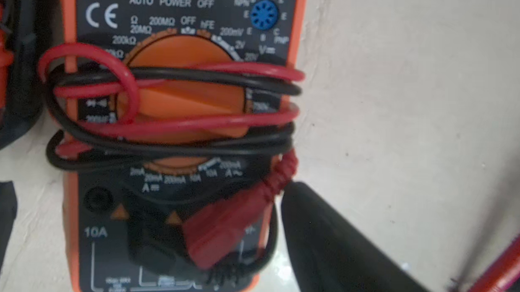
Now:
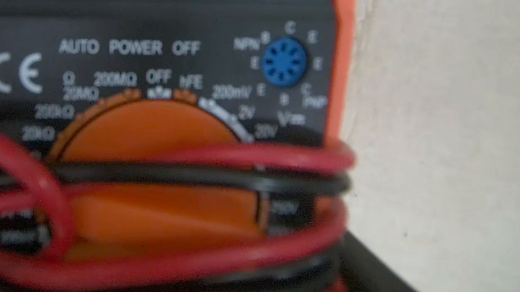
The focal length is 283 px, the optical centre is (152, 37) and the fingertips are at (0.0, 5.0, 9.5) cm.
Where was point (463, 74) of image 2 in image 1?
[393, 39]
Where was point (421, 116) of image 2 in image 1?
[363, 68]
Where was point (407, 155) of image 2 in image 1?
[351, 96]
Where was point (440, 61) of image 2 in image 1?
[378, 29]
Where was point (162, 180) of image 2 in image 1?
[189, 78]
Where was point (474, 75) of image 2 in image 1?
[401, 40]
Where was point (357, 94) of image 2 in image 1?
[318, 50]
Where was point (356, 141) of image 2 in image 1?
[315, 84]
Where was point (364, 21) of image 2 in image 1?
out of view
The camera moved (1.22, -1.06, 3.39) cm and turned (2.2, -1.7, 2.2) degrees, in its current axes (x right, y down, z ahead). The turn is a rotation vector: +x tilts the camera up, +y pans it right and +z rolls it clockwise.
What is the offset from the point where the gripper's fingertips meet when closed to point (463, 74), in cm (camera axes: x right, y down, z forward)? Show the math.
Same point in image 1: (393, 39)
Lens distortion: small
Without the rotation = (393, 39) rotated by (-2.2, 1.7, -2.2) degrees = (408, 40)
Shift in x = 408 - 463 = -55 px
Pixels from centre = 408 - 152 = 256 px
Depth = (focal length * move right - pixels from centre * move ahead) / shift = (283 * 1.22 - 256 * 3.39) / (-55) = (345.26 - 867.84) / (-55) = -522.58 / (-55) = 9.5 cm
Right of the camera = (x - centre x) * depth / focal length = (463 - 152) * 9.5 / 283 = 10.4 cm
Down from the camera = (y - centre y) * depth / focal length = (74 - 37) * 9.5 / 283 = 1.2 cm
From the fingertips = (right, down, depth) - fingertips = (10.4, 1.2, 9.5) - (0.0, 5.0, 9.5) = (10.4, -3.8, 0.0) cm
Between the fingers? no
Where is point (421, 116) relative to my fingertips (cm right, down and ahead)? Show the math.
Same point in image 1: (363, 68)
Lens distortion: small
Without the rotation = (363, 68) rotated by (-2.2, 1.7, -2.2) degrees = (379, 71)
Shift in y = 71 - 116 = -45 px
Pixels from centre = 71 - 37 = 34 px
Depth = (focal length * move down - pixels from centre * move ahead) / shift = (283 * (-1.06) - 34 * 3.39) / (-45) = (-299.98 - 115.26) / (-45) = -415.24 / (-45) = 9.2 cm
Right of the camera ~ 8.8 cm
Down from the camera ~ 2.4 cm
From the fingertips = (right, down, depth) - fingertips = (8.8, 2.4, 9.2) - (0.0, 5.0, 9.5) = (8.8, -2.6, -0.3) cm
Between the fingers? no
